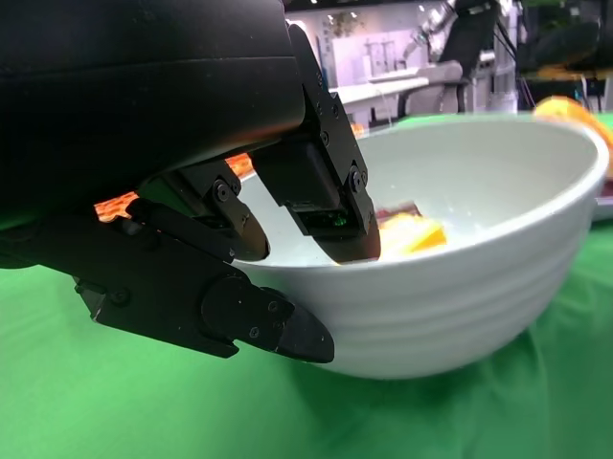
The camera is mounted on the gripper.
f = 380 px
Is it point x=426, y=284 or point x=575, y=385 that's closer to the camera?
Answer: Point x=426, y=284
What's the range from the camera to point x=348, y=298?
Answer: About 11.8 cm
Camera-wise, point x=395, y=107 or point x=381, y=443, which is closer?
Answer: Point x=381, y=443
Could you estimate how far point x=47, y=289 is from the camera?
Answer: About 35.9 cm
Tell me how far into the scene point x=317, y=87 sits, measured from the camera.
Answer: About 10.5 cm
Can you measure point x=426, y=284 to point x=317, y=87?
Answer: About 6.5 cm
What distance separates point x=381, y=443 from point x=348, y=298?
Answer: About 8.5 cm
